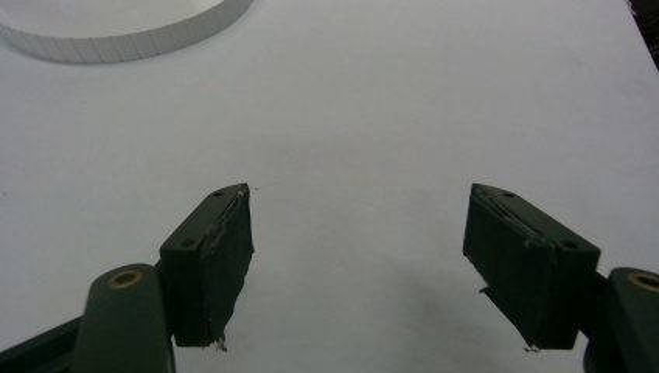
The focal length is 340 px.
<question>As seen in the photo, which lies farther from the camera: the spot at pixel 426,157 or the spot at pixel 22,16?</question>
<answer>the spot at pixel 22,16</answer>
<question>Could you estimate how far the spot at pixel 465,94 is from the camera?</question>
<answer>about 18.4 cm</answer>
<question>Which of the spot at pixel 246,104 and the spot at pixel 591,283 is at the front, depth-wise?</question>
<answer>the spot at pixel 591,283</answer>
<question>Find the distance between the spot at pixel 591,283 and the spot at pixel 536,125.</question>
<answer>about 13.0 cm</answer>
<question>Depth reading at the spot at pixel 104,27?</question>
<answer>about 19.0 cm</answer>
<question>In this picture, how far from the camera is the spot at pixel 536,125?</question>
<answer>about 17.2 cm</answer>
